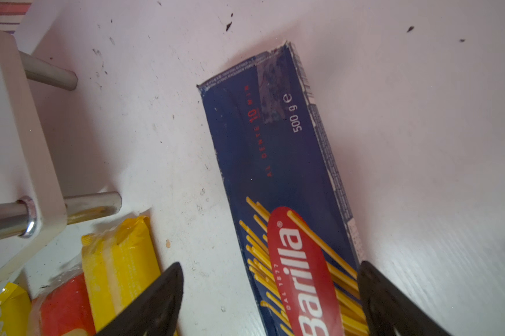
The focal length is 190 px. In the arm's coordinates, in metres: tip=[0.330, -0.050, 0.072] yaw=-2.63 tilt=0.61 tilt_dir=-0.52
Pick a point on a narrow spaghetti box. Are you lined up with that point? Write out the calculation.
Narrow spaghetti box: at (300, 246)
Spot straight below the gripper: (276, 255)
Error right in the image ~ 0.014 m
Error up in the image ~ 0.007 m
Image right, in the arm's axes = (cos(yaw), sin(yaw)) = (cos(-2.63), sin(-2.63)) = (-0.872, -0.490)
Image up, in the arm's axes = (-sin(yaw), cos(yaw)) = (0.490, -0.872)
Move = error right * image right + error up * image up = 0.014 * (-0.872, -0.490) + 0.007 * (0.490, -0.872) = (-0.009, -0.013) m
Target = tip + move = (0.330, -0.050) + (-0.009, -0.013) = (0.321, -0.063) m
Length of the move = sqrt((-0.009)**2 + (-0.013)**2) = 0.016 m
Lined up (within 0.02 m)? 0.016 < 0.02, so yes
